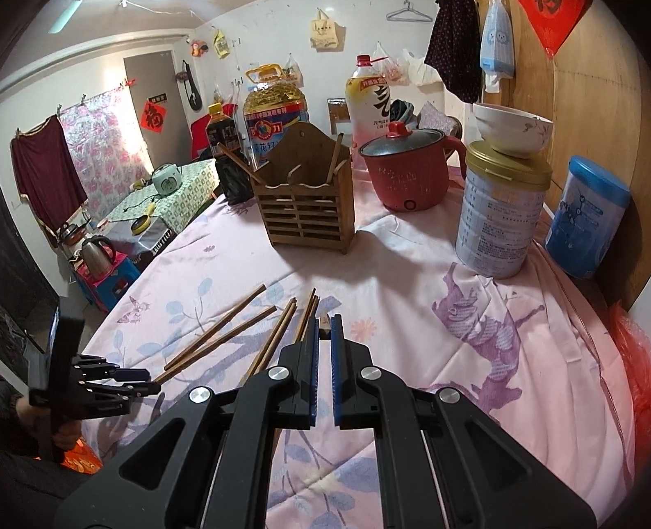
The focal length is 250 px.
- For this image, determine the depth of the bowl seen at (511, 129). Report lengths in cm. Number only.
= 19.7
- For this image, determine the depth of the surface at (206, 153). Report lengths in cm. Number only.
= 223.3
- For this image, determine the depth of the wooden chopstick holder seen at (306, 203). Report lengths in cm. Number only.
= 36.0
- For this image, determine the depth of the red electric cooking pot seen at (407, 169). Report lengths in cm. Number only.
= 38.5
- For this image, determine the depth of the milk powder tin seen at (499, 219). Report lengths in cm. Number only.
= 26.2
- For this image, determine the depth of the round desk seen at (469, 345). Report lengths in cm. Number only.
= 24.6
